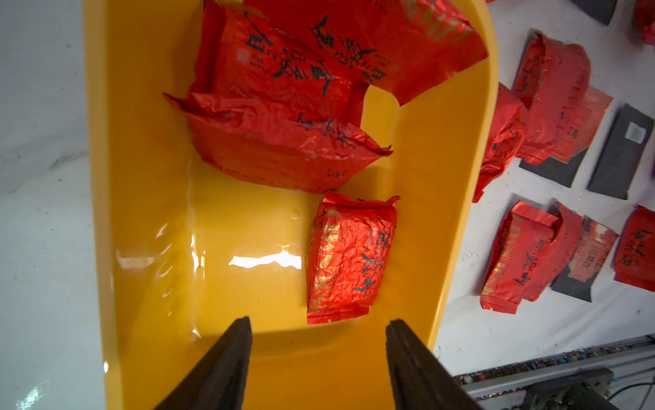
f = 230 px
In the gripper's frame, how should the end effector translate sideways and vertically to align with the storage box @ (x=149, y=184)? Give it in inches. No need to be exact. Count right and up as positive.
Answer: -3, 2
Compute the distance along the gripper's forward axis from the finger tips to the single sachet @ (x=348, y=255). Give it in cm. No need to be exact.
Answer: 6
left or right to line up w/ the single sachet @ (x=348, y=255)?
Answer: right
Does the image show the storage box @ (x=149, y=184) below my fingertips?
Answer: no
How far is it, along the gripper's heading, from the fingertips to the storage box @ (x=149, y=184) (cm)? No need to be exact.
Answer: 4
